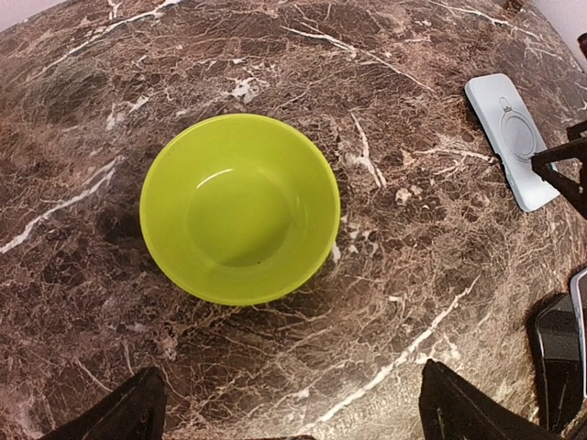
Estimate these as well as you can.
- 3D distance between the green bowl at pixel <240, 206> and the point at <426, 85>: 0.229 metres
- 3D distance between the point at <401, 401> and the point at <481, 286>: 0.117 metres
- 3D distance between the point at <277, 112> and the point at <352, 332>: 0.180 metres
- 3D distance between the point at <238, 192> and the point at <179, 45>: 0.171 metres
- the point at <238, 192> z-depth: 0.211 metres
- the green bowl at pixel <240, 206> camera range: 0.209 metres
- depth to the point at <426, 85>: 0.282 metres
